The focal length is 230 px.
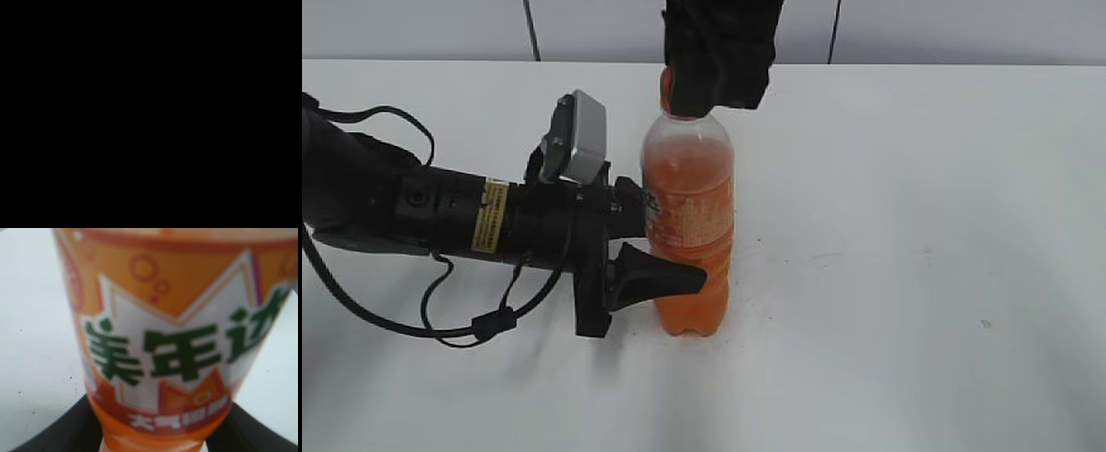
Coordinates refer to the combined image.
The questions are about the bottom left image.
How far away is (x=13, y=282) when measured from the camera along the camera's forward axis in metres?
0.323

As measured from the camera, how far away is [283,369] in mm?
225

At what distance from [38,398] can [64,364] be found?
0.038 metres

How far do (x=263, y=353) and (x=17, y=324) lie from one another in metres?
0.268

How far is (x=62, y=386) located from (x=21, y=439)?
0.160 ft

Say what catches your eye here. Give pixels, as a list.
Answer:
- label (172, 345)

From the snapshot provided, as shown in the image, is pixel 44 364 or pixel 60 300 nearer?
pixel 44 364

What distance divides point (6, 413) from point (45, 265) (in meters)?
0.254

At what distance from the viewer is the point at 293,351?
9.57 inches

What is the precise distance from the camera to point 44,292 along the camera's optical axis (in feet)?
1.010

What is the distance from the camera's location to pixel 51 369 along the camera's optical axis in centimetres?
21.5

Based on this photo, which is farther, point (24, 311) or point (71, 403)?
point (24, 311)

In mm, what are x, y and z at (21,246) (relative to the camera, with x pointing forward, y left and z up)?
(406, 225, 150)

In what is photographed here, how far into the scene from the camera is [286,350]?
24.4 cm

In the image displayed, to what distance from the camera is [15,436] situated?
0.549 ft

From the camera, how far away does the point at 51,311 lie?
0.279 m

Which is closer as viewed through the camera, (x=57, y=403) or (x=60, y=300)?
(x=57, y=403)

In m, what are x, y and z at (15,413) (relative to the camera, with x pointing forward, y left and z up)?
(0.181, 0.104, -0.063)
